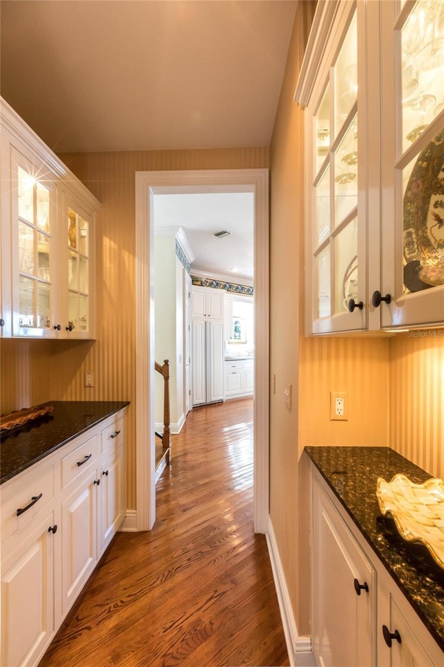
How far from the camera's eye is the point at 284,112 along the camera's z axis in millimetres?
1561

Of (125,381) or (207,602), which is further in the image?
(125,381)

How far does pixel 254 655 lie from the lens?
126 cm

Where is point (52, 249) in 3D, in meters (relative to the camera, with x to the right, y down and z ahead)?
(-0.96, -0.47, 1.65)

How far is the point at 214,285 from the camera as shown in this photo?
6426mm

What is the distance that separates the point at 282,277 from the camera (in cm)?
163

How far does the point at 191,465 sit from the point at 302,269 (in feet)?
8.69

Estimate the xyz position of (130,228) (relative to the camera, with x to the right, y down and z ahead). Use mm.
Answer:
(-666, -768, 2133)

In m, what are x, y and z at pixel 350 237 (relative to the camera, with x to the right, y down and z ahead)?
(0.37, -0.28, 0.85)

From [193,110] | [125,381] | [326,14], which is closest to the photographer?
[326,14]

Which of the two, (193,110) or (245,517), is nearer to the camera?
(193,110)

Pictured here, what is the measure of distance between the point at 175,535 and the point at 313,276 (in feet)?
6.47

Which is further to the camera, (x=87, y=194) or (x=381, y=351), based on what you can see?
(x=87, y=194)

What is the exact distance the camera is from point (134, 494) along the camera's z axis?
6.93 ft

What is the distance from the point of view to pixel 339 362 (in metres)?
1.20

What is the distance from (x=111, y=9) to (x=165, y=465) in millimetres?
3366

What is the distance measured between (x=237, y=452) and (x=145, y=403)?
6.04 ft

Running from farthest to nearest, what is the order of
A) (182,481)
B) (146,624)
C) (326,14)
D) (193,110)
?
(182,481), (193,110), (146,624), (326,14)

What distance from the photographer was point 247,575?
1689 mm

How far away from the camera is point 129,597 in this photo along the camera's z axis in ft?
5.08

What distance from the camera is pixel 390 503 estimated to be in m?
0.76

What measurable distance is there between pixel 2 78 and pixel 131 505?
269 centimetres

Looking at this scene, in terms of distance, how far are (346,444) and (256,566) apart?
114 centimetres
